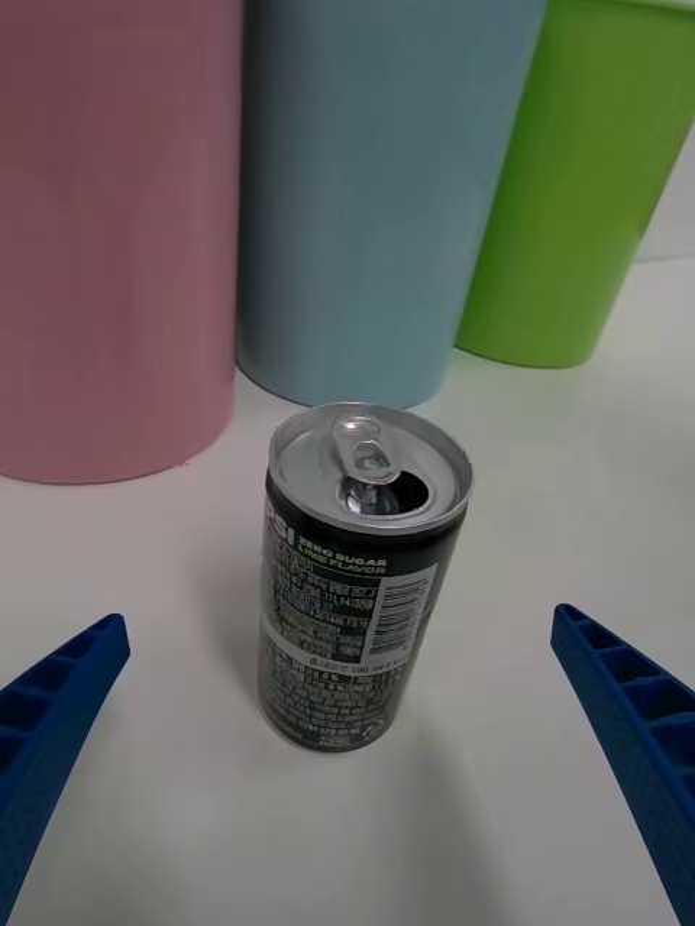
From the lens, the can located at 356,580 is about 13.5 centimetres away.
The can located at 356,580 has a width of 4.9 centimetres.
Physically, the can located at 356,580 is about 11.3 centimetres in length.
